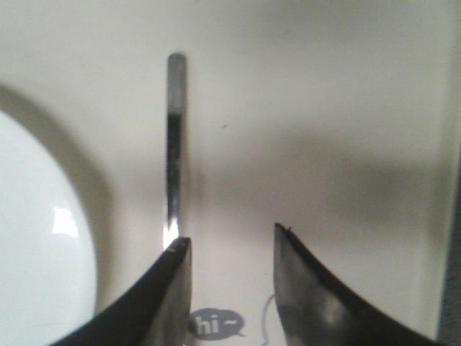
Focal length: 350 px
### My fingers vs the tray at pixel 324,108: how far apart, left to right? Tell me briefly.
I'd say 4.5 cm to the right.

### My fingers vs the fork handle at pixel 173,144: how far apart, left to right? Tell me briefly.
I'd say 3.1 cm to the left.

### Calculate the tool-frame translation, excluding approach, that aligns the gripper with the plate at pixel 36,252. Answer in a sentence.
It's 10.1 cm to the left and 3.5 cm down in the gripper's frame.

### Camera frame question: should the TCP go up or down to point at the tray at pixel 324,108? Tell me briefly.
Up, as the camera sees it.

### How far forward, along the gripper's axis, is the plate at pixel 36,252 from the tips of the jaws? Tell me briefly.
The plate at pixel 36,252: 5.7 cm.

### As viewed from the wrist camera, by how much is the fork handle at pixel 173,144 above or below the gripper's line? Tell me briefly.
1.8 cm up in the tool frame.

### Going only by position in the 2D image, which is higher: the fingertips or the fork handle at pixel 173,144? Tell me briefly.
The fork handle at pixel 173,144 is higher in the 2D image.

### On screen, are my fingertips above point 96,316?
Yes.

